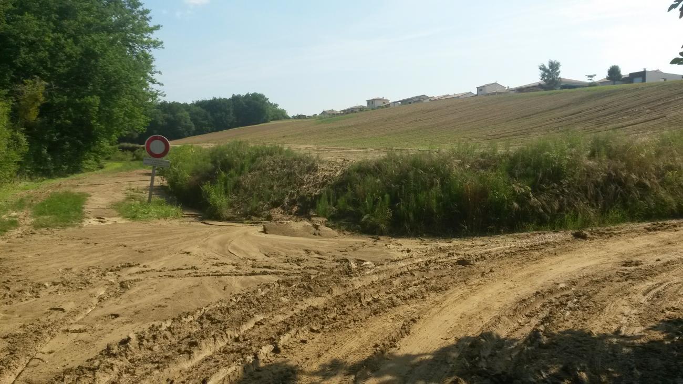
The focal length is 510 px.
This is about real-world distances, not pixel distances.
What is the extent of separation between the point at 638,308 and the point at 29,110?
20774 mm

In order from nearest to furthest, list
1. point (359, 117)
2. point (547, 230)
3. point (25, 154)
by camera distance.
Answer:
point (547, 230)
point (25, 154)
point (359, 117)

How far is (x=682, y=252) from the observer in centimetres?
757

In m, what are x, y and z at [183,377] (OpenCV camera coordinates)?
(-1.28, 1.51, 4.15)

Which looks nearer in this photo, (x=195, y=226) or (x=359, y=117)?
(x=195, y=226)

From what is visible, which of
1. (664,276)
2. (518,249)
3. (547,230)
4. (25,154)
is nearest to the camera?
(664,276)

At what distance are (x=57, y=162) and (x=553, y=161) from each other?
19.3 m

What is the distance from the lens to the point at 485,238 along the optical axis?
935 centimetres

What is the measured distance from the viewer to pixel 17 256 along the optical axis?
8023 millimetres

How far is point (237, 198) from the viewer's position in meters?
12.1

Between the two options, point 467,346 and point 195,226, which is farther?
point 195,226

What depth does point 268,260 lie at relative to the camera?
26.1ft

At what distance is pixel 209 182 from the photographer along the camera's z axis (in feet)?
42.8

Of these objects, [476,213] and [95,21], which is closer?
[476,213]

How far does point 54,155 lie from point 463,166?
17.7 meters

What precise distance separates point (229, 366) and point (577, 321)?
3.41 m

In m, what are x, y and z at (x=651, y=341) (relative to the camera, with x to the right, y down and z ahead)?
(2.80, 1.35, 4.61)

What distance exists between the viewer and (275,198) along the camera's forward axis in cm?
1181

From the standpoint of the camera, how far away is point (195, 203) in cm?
1334

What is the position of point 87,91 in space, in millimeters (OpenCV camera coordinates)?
(-10705, -4251, 21562)

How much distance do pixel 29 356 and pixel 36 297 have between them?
1820 mm

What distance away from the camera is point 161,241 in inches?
360

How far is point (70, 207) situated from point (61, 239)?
96.2 inches
